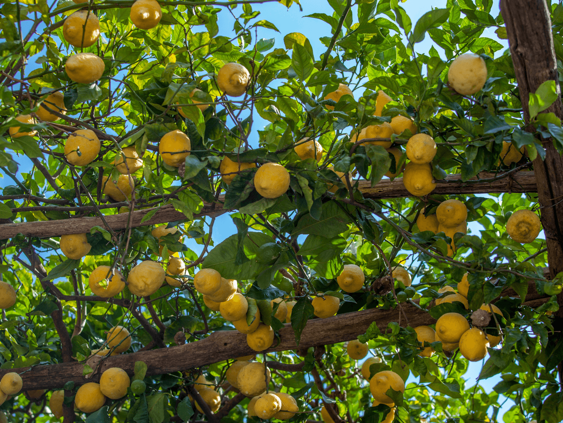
The range from the camera to the ripe lemon at (x=467, y=73) is 105.3 cm.
The span of the ripe lemon at (x=467, y=73) from edge to edge is 6.8 cm.
